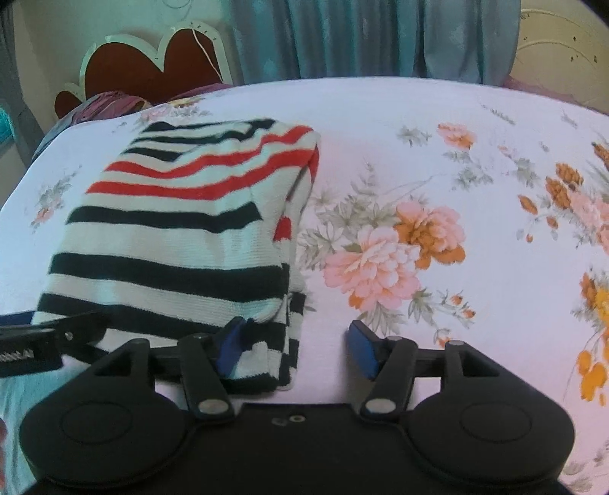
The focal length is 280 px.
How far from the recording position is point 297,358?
6.09 inches

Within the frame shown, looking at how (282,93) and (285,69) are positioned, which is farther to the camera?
(285,69)

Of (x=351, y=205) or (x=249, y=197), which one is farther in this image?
(x=351, y=205)

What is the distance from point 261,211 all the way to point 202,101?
391 mm

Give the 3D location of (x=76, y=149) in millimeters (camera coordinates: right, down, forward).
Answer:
(-459, -228, 418)

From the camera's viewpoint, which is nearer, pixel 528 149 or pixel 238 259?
pixel 238 259

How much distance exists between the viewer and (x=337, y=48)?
44.20 inches

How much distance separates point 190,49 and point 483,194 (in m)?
1.65

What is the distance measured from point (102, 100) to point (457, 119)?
157.2 cm

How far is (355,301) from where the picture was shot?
0.17 metres

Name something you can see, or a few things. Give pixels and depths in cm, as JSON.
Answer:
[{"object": "red scalloped headboard", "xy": [152, 72], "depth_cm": 124.4}]

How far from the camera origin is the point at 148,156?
0.838 feet

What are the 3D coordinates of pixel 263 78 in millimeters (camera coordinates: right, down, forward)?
(-188, -973, 1290)

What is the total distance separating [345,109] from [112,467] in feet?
1.33

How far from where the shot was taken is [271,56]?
1.19 metres

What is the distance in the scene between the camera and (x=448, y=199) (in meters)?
0.22

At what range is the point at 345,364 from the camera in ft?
0.49

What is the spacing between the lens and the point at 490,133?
11.18 inches
